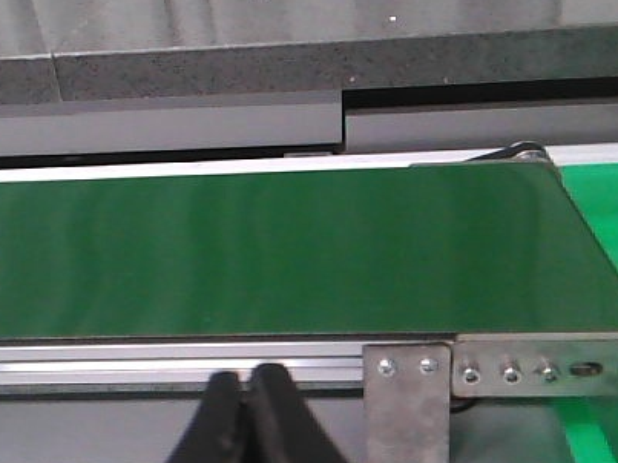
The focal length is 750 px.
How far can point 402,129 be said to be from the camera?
0.621 meters

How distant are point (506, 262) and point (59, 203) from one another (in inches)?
9.34

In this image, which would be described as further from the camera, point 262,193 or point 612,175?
point 612,175

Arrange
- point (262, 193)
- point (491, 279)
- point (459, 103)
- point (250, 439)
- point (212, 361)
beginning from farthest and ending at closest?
point (459, 103) > point (262, 193) > point (491, 279) > point (212, 361) > point (250, 439)

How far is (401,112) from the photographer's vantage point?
2.012 ft

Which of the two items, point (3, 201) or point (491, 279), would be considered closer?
point (491, 279)

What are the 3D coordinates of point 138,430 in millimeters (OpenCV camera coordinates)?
(-82, 96, 362)

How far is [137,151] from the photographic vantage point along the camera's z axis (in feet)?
2.050

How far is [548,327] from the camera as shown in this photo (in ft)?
0.995

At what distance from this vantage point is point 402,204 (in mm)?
395

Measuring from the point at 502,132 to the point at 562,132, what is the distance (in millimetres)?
45

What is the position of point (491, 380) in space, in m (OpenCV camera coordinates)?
(0.070, 0.058, 0.301)

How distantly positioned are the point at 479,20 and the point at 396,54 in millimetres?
74

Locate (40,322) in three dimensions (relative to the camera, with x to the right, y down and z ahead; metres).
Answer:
(-0.115, 0.039, 0.316)

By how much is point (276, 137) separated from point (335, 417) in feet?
1.006

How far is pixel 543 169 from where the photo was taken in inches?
16.68

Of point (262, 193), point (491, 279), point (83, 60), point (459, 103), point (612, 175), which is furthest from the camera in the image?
point (459, 103)

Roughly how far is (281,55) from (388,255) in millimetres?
268

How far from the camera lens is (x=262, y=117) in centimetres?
61.0

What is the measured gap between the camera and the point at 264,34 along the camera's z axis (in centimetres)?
59.2

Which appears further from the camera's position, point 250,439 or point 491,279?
point 491,279

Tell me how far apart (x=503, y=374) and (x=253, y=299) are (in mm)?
105

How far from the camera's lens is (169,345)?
0.304 metres
